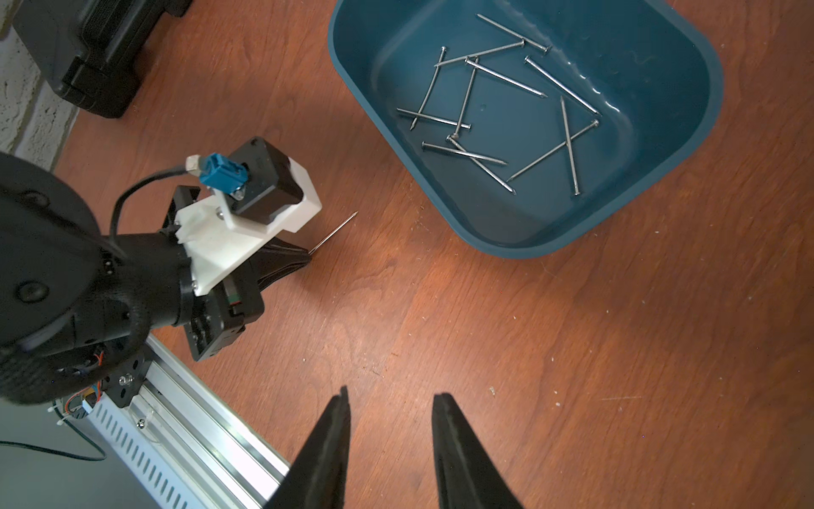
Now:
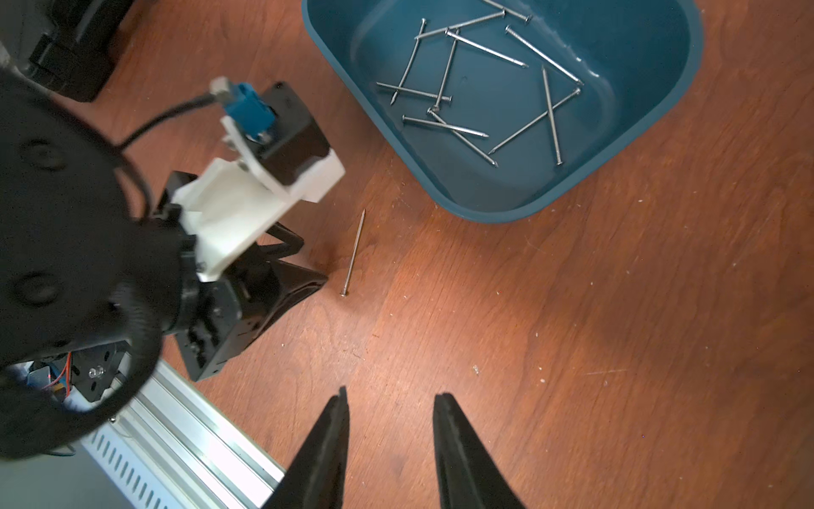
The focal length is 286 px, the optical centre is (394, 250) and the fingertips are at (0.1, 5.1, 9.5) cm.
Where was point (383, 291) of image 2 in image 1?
[402, 311]
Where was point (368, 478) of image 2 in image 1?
[387, 491]
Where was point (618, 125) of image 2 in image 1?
[636, 160]
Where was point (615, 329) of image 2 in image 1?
[630, 357]
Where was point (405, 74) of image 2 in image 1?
[424, 100]
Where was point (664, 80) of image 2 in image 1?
[683, 118]
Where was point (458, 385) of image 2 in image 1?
[475, 405]
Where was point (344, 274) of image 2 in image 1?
[363, 294]
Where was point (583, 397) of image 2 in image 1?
[597, 422]
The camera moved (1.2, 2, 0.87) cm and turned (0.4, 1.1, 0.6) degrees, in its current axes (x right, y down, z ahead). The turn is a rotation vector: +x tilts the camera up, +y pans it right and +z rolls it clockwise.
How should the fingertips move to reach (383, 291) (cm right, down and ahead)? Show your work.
Match in image 1: (402, 311)
Lens distortion: small
Without the rotation = (402, 311) rotated by (-0.4, -1.1, -0.6) degrees = (397, 313)
Parallax in y = 313 - 291 = 22 px
Pixels from centre = 313 - 250 = 63 px
Depth = (focal length * move down - pixels from centre * move ahead) / parallax = (286 * 2 - 63 * 0.87) / 22 = (572 - 54.81) / 22 = 517.19 / 22 = 23.5 cm
Right of the camera ~ -0.9 cm
Down from the camera ~ 3.1 cm
From the fingertips = (right, down, depth) - fingertips = (-0.9, 3.1, 23.5) - (0.1, 5.1, 9.5) = (-1.0, -2.0, 14.0) cm
Would the fingertips close on that exact spot? no
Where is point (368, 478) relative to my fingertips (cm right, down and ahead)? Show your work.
Match in image 1: (387, 491)
Lens distortion: small, but non-square pixels can throw off triangulation
Estimated depth ~ 23.4 cm
Right of the camera ~ -2.1 cm
Down from the camera ~ 17.5 cm
From the fingertips = (right, down, depth) - fingertips = (-2.1, 17.5, 23.4) - (0.1, 5.1, 9.5) = (-2.2, 12.4, 13.9) cm
Would the fingertips close on that exact spot? no
